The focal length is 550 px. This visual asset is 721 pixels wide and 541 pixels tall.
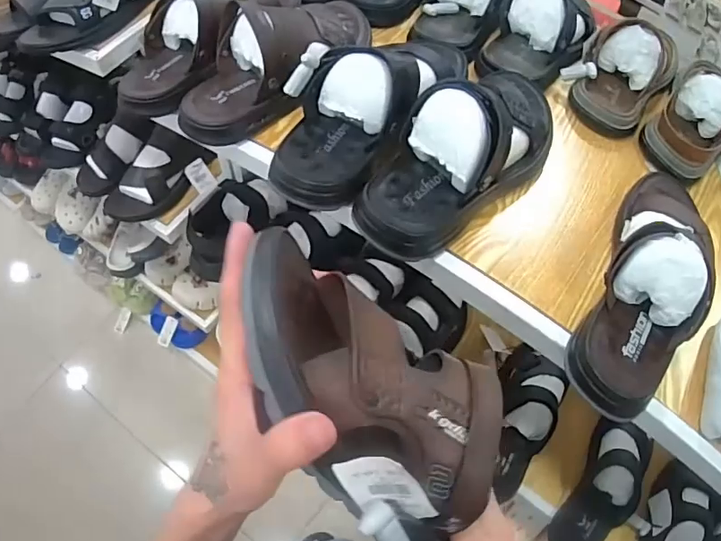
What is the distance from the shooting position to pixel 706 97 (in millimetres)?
528

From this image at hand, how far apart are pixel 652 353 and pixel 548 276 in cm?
11.7

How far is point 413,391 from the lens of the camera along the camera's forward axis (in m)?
0.284

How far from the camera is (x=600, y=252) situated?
1.635 feet

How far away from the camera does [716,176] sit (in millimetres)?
564

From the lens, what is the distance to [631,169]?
22.11 inches

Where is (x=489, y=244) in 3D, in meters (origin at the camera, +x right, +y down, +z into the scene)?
(0.120, -0.026, 0.502)

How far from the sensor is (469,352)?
82.5 centimetres

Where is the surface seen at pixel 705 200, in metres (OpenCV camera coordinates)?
(0.402, -0.090, 0.544)

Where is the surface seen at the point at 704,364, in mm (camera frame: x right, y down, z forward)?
(328, 73, 440)

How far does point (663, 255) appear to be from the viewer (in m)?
0.386

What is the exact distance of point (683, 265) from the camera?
377mm

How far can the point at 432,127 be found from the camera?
0.463 meters
